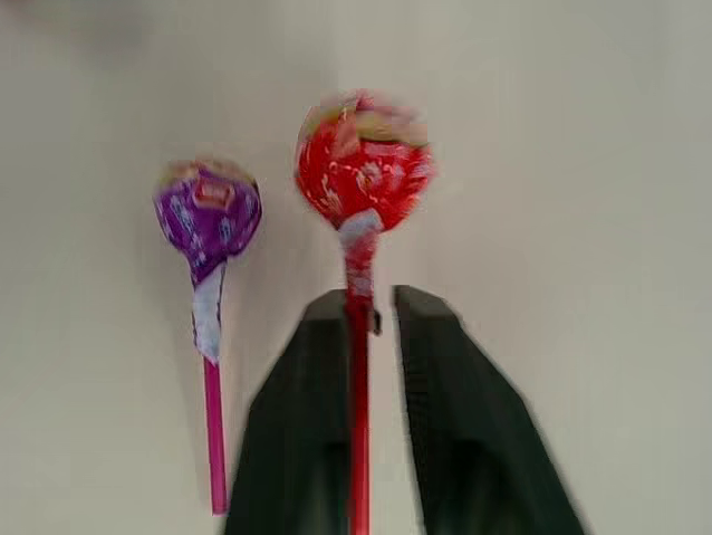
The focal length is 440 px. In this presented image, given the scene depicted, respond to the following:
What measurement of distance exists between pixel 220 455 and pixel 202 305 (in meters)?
0.048

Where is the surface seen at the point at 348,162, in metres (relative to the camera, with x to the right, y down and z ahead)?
(-0.002, -0.021, 0.090)

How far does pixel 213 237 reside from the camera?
121mm

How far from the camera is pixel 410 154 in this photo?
0.092m

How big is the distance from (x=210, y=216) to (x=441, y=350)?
0.076m

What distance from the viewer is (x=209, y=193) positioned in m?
0.119

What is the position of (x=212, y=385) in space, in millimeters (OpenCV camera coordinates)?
(-44, 36, 133)

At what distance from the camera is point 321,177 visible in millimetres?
92

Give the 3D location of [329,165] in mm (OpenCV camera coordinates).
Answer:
(-5, -21, 91)

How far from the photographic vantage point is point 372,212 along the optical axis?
0.303 feet

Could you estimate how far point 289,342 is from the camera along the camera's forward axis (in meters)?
0.084

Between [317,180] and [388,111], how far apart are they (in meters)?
0.021

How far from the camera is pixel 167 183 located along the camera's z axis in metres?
0.121

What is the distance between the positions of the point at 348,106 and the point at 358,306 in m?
0.043

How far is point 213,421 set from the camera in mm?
136

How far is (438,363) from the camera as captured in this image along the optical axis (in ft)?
0.236
